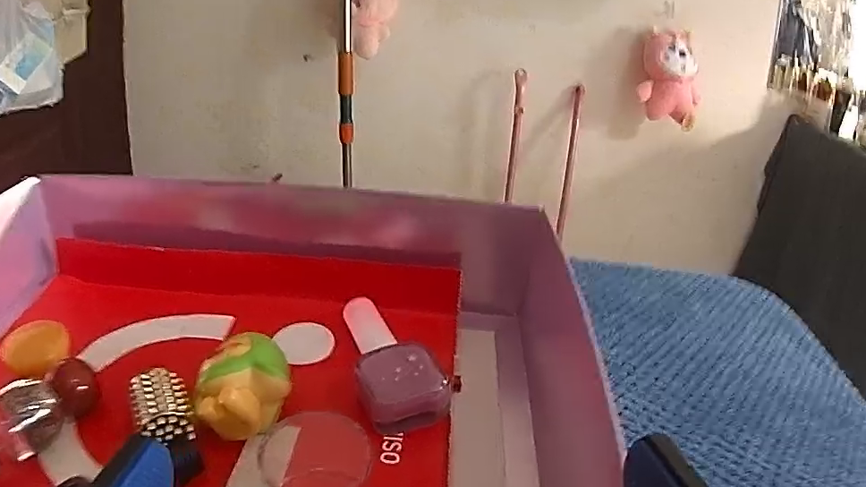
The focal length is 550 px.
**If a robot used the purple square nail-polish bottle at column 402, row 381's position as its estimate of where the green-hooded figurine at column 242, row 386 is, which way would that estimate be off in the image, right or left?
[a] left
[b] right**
b

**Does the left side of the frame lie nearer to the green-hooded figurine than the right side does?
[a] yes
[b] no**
a

